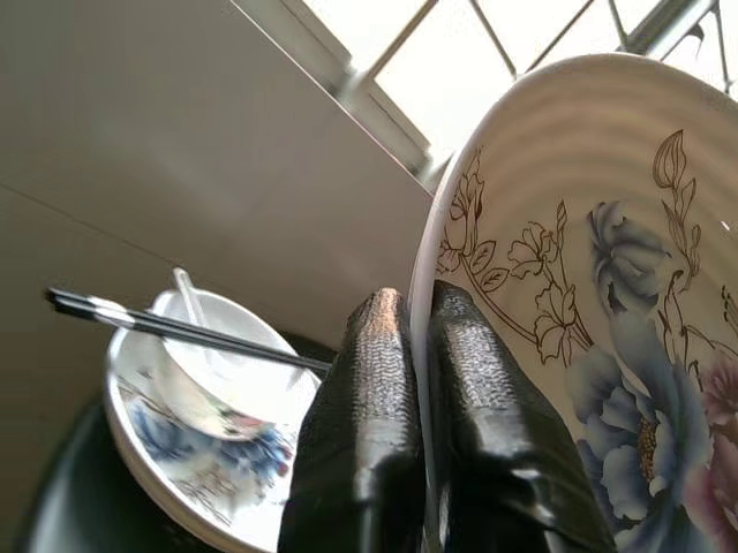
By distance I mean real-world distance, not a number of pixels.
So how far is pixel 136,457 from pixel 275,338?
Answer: 167 mm
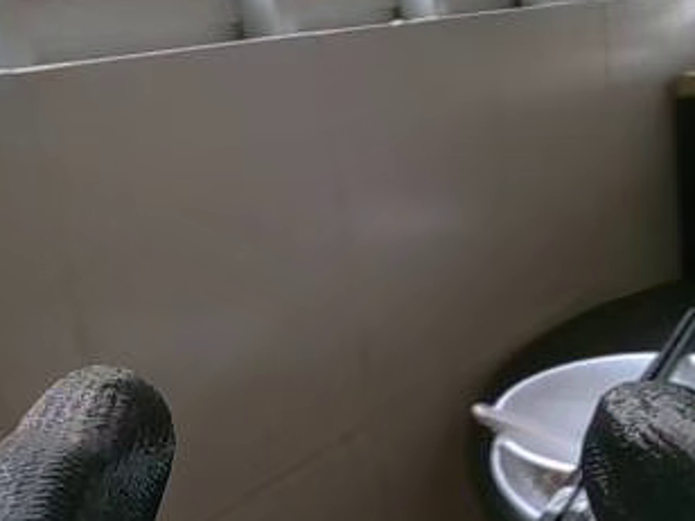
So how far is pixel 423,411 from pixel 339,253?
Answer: 128 mm
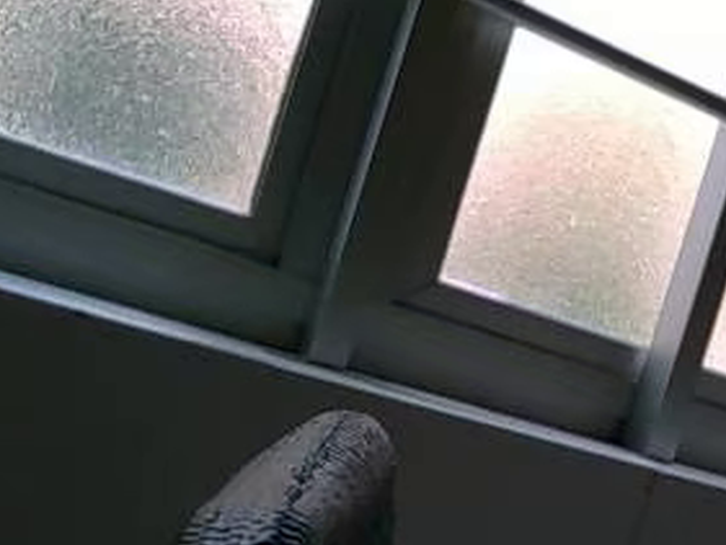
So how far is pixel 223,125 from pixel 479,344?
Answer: 163 mm
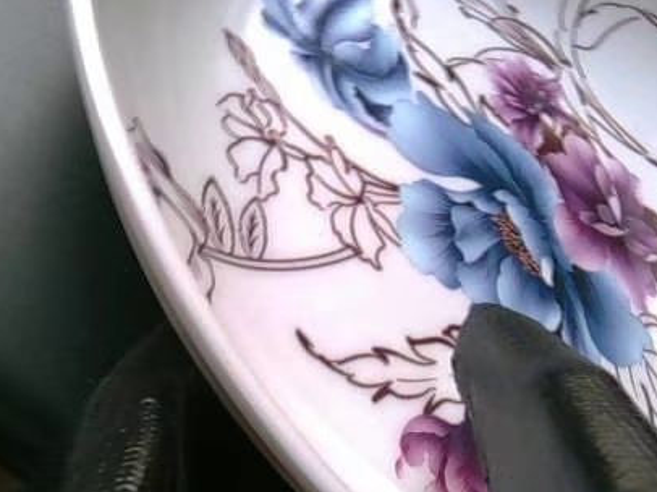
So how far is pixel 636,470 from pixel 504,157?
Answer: 118 mm
